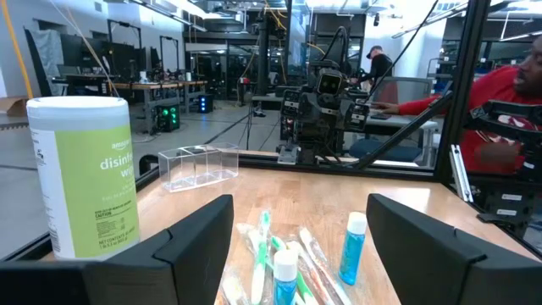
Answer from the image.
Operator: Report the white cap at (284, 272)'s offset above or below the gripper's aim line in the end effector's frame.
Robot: The gripper should go 13.0 centimeters down.
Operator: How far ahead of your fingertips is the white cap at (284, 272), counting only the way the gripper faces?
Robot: About 10.1 centimeters along the axis.
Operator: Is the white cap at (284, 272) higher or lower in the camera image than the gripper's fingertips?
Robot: In the camera image, the white cap at (284, 272) appears lower than the gripper's fingertips.
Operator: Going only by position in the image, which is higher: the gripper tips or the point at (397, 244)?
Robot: In the image, the gripper tips appear higher than the point at (397, 244).
